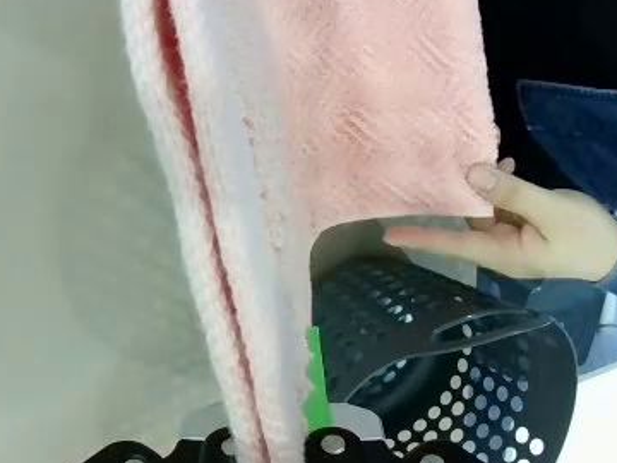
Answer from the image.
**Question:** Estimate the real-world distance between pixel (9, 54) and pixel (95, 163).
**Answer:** 11.6 centimeters

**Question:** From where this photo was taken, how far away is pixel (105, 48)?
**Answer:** 46.6 centimeters

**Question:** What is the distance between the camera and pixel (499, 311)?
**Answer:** 40.3 centimeters

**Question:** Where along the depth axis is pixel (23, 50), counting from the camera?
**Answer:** 44.4 centimeters

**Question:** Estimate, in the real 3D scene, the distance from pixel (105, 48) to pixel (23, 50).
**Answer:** 6.8 centimeters

